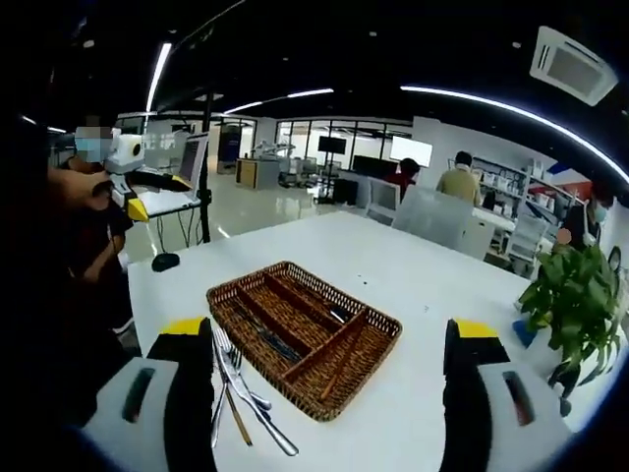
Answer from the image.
Seen from the camera, which is farther off, the surface at 412,148 or the surface at 433,140? The surface at 433,140
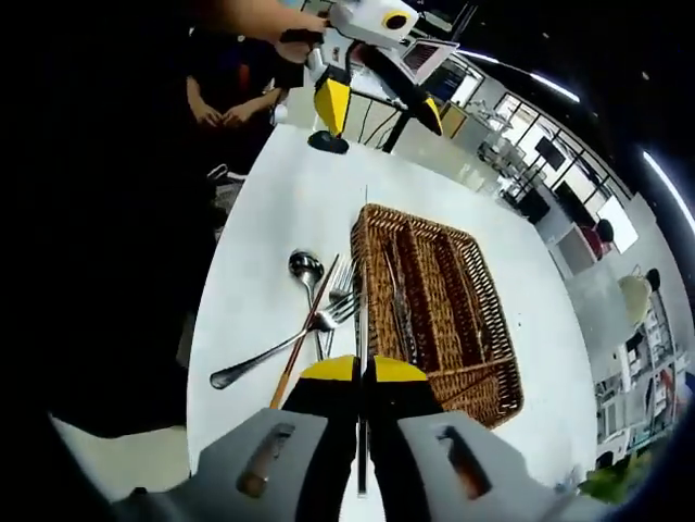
Seen from the camera, which is farther off, the surface at 478,372 or the surface at 470,127? The surface at 470,127
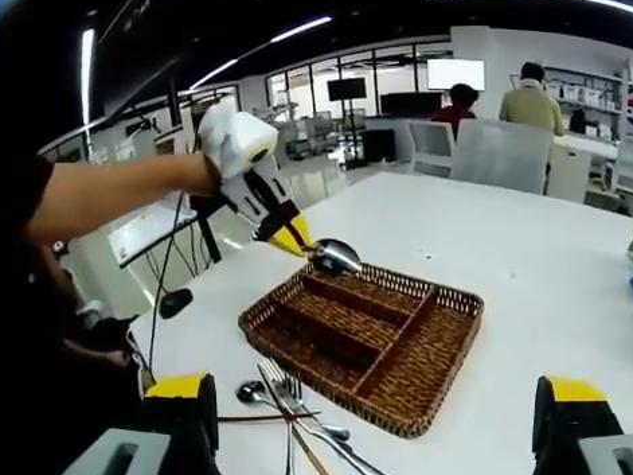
Seen from the camera, which is farther off, the surface at 492,49 or the surface at 379,287? The surface at 492,49
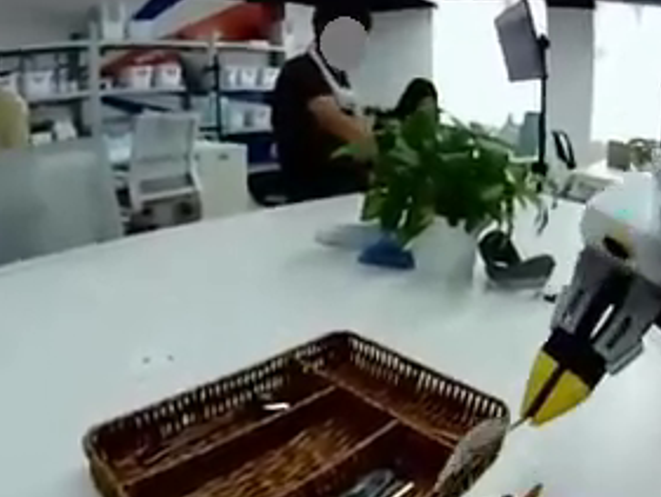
Seen from the camera, which is farther off, the surface at 610,121 or the surface at 417,22? The surface at 417,22
